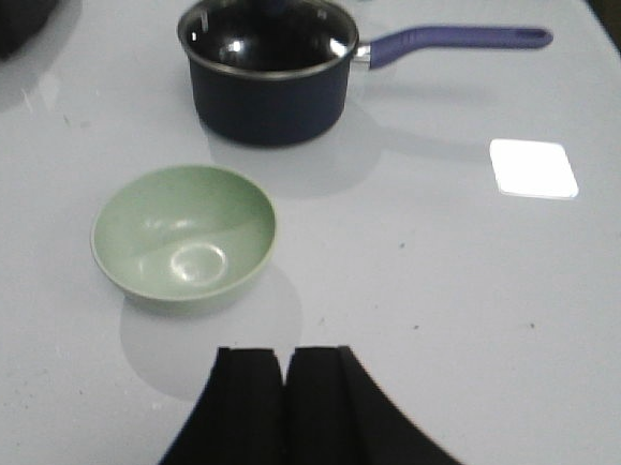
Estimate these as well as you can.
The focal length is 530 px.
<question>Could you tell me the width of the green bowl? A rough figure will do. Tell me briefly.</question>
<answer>Somewhere near 13 cm.</answer>
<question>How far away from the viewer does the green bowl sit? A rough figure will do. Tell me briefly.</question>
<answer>It's 46 cm away.</answer>
